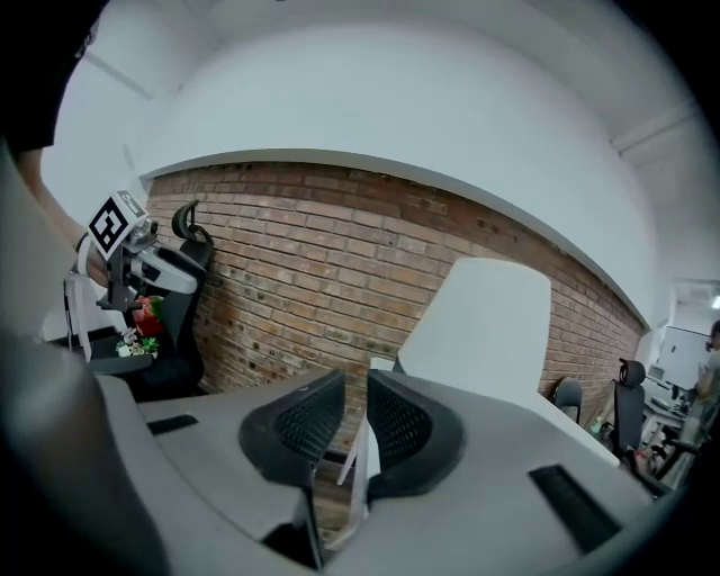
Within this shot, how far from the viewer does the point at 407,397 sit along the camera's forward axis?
0.07m

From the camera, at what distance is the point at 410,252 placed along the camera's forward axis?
623mm

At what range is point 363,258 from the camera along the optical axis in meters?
0.64

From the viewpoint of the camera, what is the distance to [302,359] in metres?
0.69

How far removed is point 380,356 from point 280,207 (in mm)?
747

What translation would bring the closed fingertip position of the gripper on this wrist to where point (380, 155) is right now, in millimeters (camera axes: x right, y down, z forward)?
(77, -473, 360)

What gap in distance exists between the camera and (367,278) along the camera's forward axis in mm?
643

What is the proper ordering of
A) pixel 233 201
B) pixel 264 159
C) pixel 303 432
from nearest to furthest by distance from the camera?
pixel 303 432 → pixel 264 159 → pixel 233 201

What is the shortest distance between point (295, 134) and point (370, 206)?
0.40 m

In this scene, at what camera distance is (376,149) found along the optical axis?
46.5 cm

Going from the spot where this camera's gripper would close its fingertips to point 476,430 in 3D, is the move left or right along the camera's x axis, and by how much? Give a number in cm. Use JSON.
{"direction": "right", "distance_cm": 4.7}

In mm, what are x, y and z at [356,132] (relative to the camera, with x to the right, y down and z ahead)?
(-10, -528, 464)

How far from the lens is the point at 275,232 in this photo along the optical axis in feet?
2.17

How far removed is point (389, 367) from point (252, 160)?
3.402 ft

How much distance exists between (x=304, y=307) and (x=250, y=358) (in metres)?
0.41

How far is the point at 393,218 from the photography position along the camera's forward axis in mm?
619

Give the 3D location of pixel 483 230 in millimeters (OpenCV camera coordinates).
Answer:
(507, -233, 590)

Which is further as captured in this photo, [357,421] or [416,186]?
[357,421]

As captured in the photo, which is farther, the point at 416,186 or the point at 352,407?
the point at 352,407

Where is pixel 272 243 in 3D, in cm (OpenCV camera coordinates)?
(-36.3, -18.4, 66.5)

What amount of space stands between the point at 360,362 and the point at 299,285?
40.2cm

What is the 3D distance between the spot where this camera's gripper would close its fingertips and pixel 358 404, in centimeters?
75.3

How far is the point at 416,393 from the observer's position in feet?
0.24

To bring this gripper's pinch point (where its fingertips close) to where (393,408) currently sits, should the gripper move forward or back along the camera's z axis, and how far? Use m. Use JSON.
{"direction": "back", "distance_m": 0.029}

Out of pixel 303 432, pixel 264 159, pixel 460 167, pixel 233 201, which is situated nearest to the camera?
pixel 303 432

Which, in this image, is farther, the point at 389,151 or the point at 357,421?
the point at 357,421

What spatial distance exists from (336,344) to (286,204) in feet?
2.05
